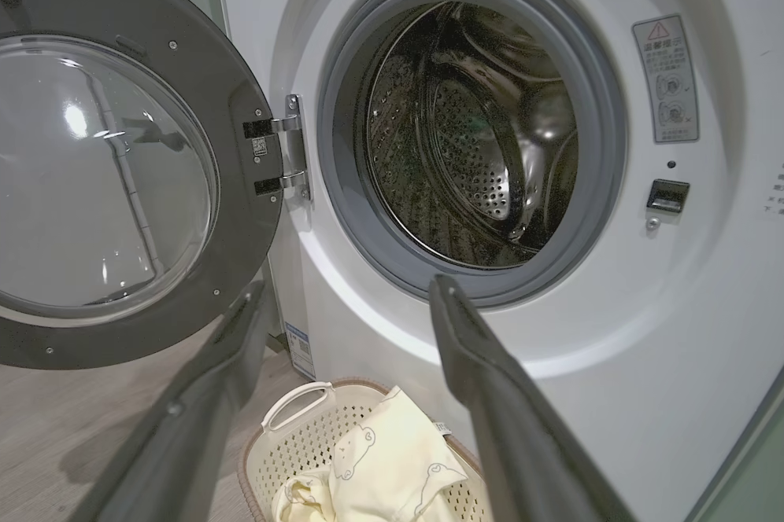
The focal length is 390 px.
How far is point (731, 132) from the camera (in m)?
0.226
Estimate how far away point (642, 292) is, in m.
0.303
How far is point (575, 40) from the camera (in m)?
0.267
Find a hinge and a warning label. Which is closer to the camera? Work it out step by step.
Hinge: pixel (290, 151), depth ≈ 51.9 cm
Warning label: pixel (664, 76), depth ≈ 24.4 cm
Depths: 24.4 < 51.9
Closer: warning label
